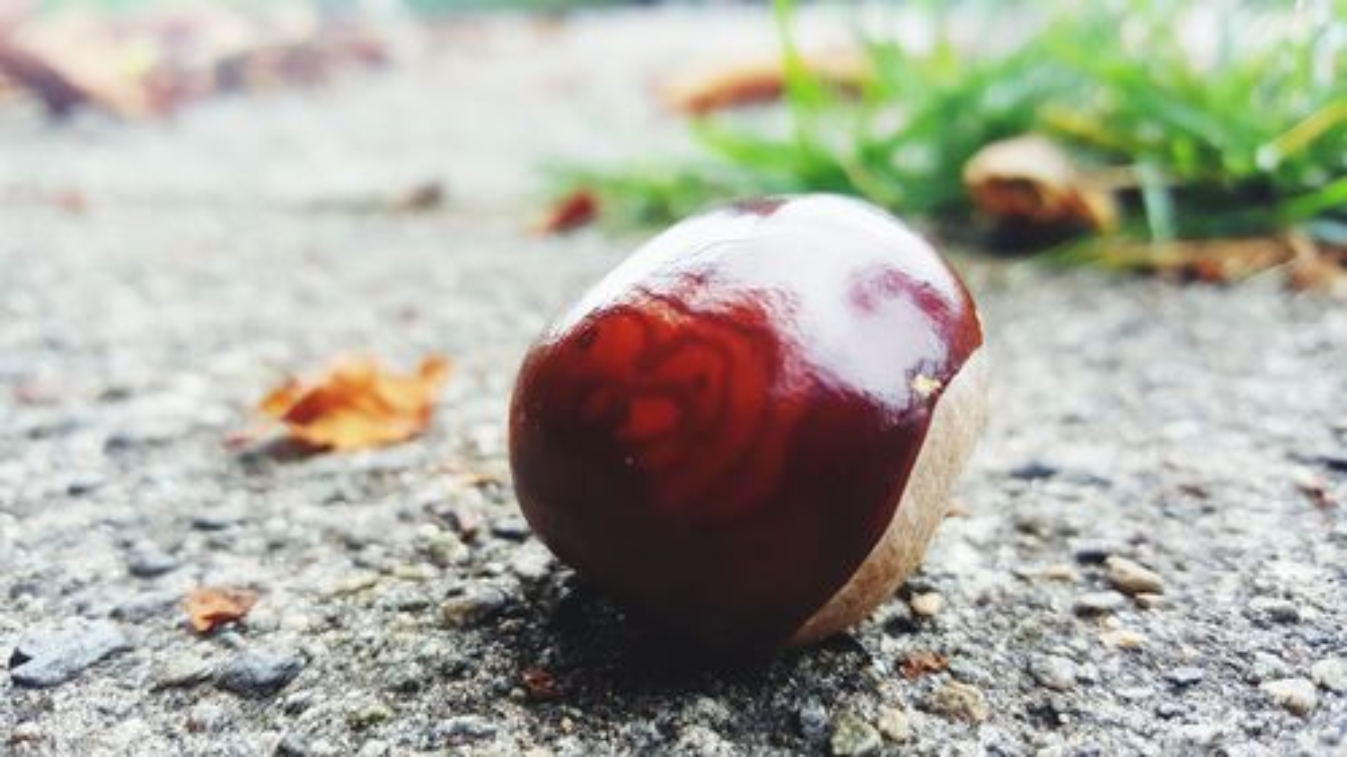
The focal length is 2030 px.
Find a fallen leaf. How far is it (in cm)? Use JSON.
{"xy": [761, 82], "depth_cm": 36.6}
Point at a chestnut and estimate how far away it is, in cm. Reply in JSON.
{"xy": [752, 421], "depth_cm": 13.0}
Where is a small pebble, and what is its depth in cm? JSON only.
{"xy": [63, 653], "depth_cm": 14.7}
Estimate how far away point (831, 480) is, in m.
0.130
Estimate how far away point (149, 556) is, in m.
0.162
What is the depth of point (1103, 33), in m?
0.258
